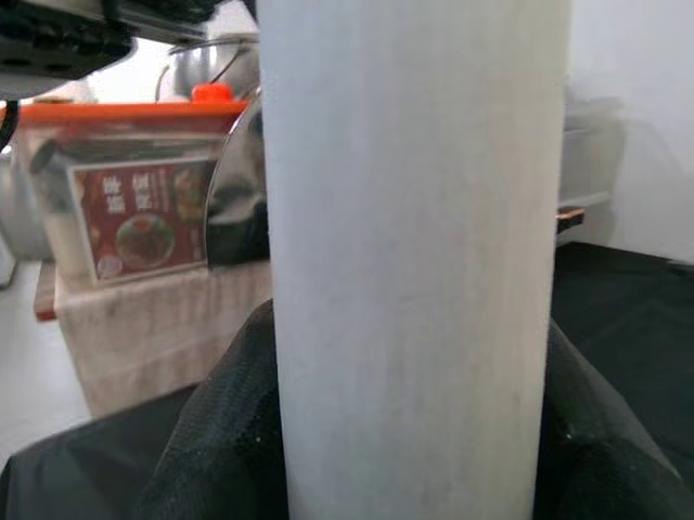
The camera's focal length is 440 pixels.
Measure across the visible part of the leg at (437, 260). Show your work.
Physical span ≈ 3.7 cm
Edge pixels: (271, 260), (553, 260)
Span in pixels = 553 − 271 = 282 px
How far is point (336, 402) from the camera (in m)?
0.053
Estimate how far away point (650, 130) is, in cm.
57.7
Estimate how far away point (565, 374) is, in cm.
6.5
